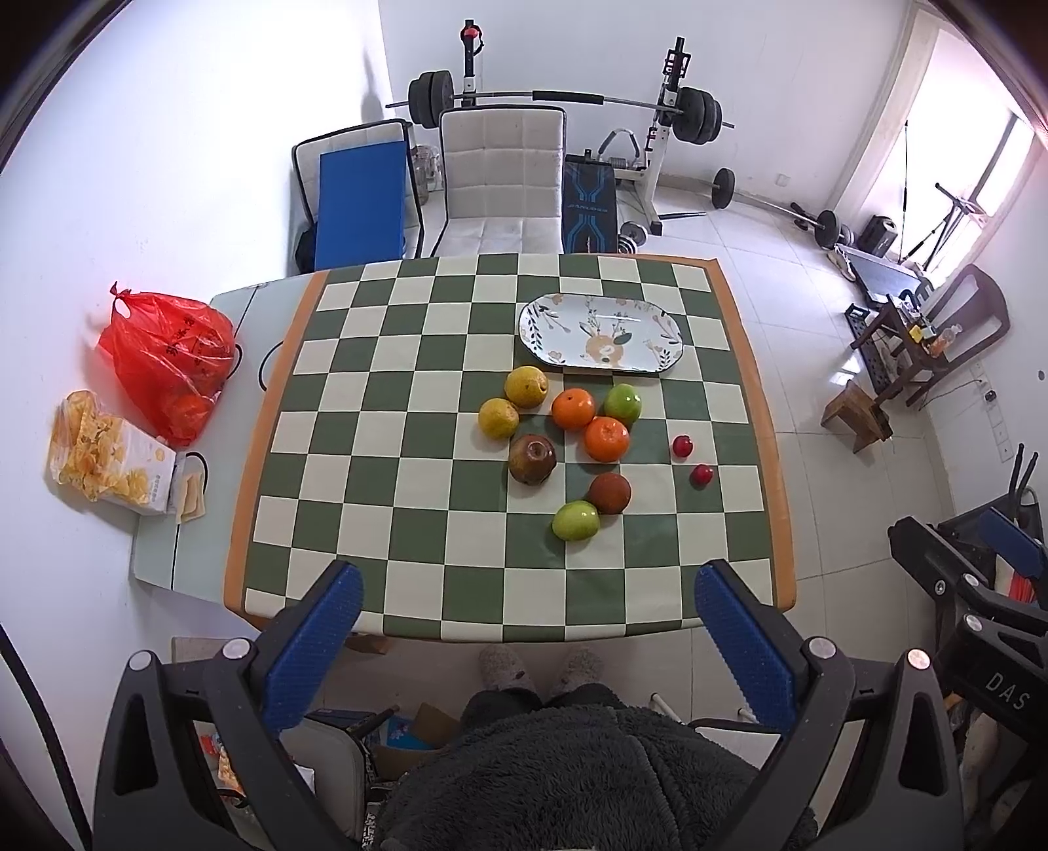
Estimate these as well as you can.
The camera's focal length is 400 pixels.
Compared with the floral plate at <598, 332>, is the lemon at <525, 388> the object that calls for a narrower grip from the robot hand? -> yes
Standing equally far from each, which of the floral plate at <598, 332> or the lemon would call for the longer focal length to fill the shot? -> the lemon
